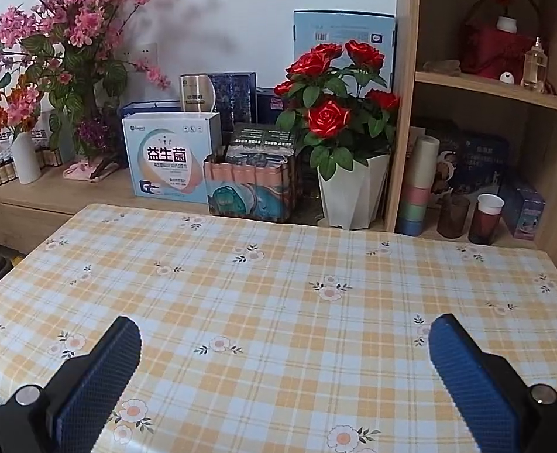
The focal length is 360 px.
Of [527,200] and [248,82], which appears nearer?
[527,200]

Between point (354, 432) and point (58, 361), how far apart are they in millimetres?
445

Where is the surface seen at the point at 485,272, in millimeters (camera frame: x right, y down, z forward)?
(422, 96, 648)

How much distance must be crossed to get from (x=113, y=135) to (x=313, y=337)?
1009mm

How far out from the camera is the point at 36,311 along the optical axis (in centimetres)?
54.6

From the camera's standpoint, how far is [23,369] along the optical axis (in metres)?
0.432

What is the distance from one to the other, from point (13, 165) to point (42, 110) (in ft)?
0.842

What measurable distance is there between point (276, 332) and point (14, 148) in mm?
1224

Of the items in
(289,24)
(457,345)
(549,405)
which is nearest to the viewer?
(549,405)

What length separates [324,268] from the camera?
2.221ft

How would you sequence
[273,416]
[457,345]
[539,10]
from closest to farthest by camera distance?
[457,345] < [273,416] < [539,10]

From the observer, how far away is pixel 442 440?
0.359m

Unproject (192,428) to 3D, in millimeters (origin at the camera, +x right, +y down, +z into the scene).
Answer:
(-109, 252, 392)

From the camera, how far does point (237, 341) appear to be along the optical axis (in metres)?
0.522

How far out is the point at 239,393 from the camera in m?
0.441

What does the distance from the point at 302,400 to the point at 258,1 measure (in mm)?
1024

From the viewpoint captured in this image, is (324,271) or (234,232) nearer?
(324,271)

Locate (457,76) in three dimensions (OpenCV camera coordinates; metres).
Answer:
(0.338, -0.283, 0.582)

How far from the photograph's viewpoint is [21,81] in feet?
3.253

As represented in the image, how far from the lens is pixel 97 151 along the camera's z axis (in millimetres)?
1165

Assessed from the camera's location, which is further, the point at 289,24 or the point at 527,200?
the point at 289,24

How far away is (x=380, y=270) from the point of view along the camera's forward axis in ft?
2.193

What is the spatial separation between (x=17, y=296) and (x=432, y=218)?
991mm
